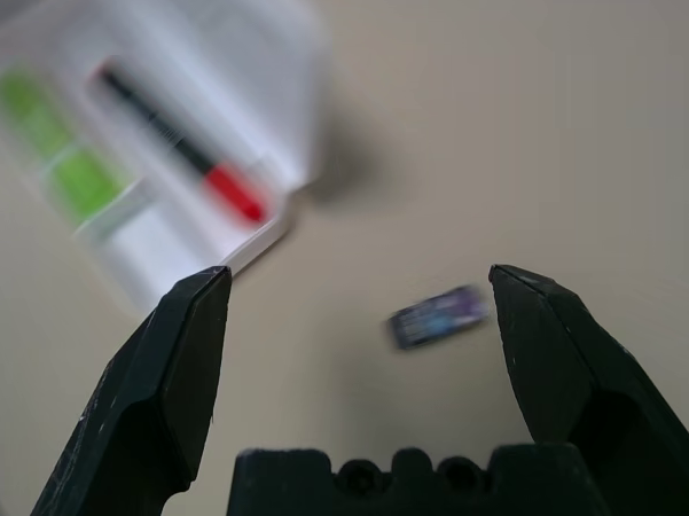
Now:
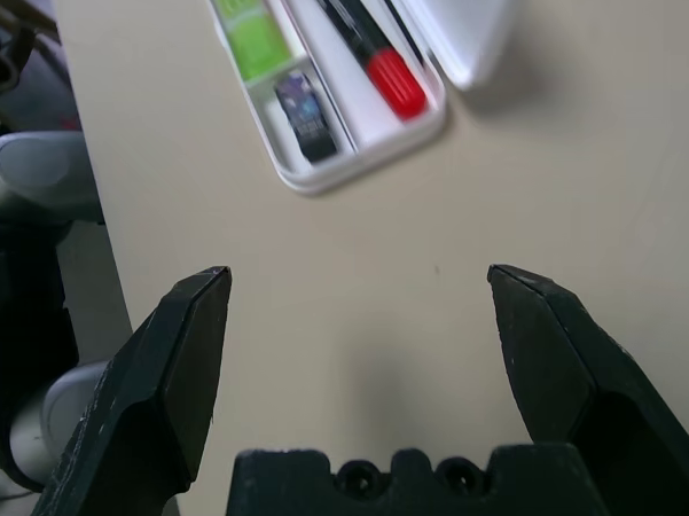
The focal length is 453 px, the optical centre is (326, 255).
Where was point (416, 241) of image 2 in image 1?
[296, 335]
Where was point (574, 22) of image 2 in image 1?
[379, 110]
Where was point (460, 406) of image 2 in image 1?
hidden
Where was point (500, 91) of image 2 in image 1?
[334, 179]
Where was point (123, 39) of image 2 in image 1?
out of view
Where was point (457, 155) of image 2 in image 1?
[313, 245]
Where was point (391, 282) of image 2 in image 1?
[283, 381]
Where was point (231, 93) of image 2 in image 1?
[74, 228]
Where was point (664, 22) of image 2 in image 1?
[444, 102]
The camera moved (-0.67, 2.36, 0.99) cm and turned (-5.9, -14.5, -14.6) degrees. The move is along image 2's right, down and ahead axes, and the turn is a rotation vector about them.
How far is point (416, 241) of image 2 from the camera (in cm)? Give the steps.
In image 1: (296, 335)
Lens distortion: small
Corrected for the turn = (296, 335) rotated by (5.9, 14.5, 14.6) degrees = (397, 293)
Parallax in y = 293 − 241 = 52 px
Pixels from centre = 293 − 255 = 38 px
Depth = (focal length × move down − pixels from centre × move ahead) ÷ parallax = (453 × 2.36 − 38 × 0.99) ÷ 52 = (1069.08 − 37.62) ÷ 52 = 1031.46 ÷ 52 = 19.8 cm
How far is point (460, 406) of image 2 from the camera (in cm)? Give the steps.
In image 1: hidden, so can't triangulate
Depth by eye ≈ 17.6 cm
